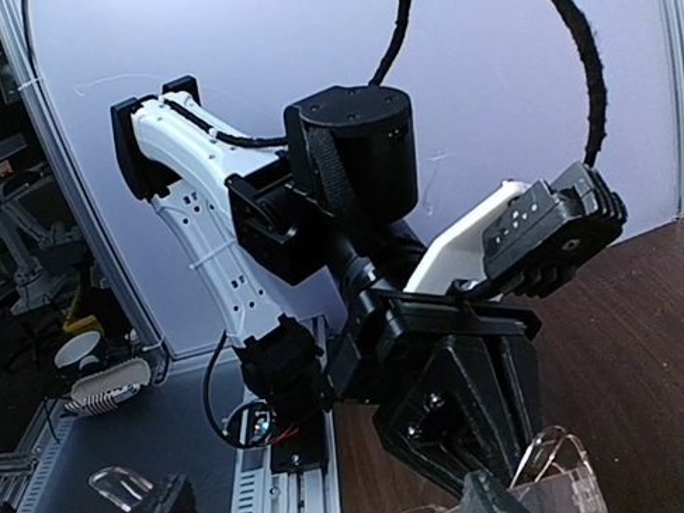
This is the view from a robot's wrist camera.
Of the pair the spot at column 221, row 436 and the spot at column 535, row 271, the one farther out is the spot at column 221, row 436.
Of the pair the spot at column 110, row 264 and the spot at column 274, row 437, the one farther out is the spot at column 110, row 264.
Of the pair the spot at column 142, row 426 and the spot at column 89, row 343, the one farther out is the spot at column 89, row 343.
